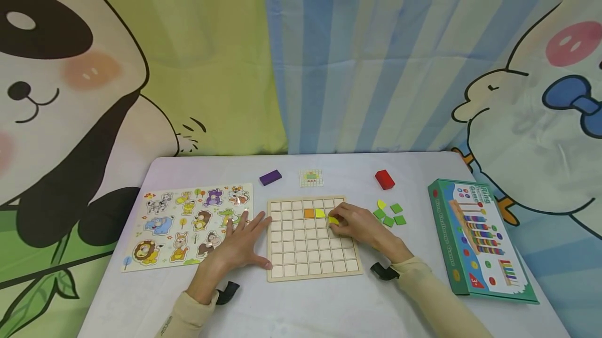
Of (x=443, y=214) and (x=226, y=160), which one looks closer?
(x=443, y=214)

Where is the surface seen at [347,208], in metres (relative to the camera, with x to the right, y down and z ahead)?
(0.105, 0.103, 0.526)

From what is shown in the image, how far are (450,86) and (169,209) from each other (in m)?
0.80

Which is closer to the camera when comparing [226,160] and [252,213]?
[252,213]

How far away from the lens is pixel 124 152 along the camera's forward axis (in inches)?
22.18

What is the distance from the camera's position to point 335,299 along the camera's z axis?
486 millimetres

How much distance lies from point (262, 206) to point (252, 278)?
0.637 ft

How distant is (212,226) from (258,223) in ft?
0.40

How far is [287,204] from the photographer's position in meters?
0.61

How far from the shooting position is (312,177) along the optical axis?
66.6 cm

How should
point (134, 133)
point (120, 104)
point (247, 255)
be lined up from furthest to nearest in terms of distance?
1. point (134, 133)
2. point (120, 104)
3. point (247, 255)

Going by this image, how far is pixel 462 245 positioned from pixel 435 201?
0.454 ft

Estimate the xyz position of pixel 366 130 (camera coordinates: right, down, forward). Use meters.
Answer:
(0.190, -0.129, 0.665)

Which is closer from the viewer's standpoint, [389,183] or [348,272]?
[348,272]

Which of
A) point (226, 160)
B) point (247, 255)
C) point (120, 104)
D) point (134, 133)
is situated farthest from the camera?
point (226, 160)

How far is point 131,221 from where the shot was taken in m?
0.56

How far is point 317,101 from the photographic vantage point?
20.97 inches

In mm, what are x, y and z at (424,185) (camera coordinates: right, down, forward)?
(363, 54, 661)

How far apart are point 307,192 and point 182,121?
1.297 feet

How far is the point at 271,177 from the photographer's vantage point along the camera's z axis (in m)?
0.66

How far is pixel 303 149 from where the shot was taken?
70.2 cm

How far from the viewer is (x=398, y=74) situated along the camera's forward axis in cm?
52.0

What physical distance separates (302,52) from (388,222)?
498 mm
